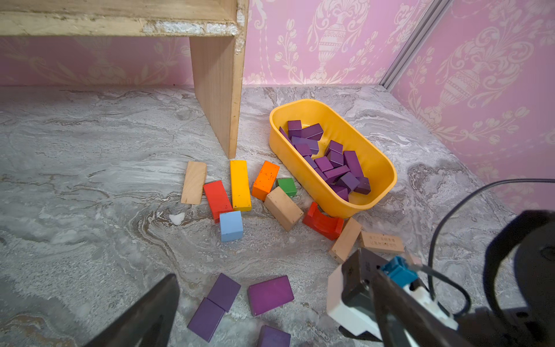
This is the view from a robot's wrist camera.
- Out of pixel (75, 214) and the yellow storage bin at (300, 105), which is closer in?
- pixel (75, 214)
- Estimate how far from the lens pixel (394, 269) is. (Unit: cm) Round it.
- roughly 12 centimeters
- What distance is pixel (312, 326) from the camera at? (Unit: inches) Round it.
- roughly 10 inches
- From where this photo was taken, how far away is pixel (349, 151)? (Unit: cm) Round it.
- roughly 41 centimeters
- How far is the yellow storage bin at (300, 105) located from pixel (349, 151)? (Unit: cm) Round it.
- roughly 14 centimeters
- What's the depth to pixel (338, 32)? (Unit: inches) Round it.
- roughly 22 inches
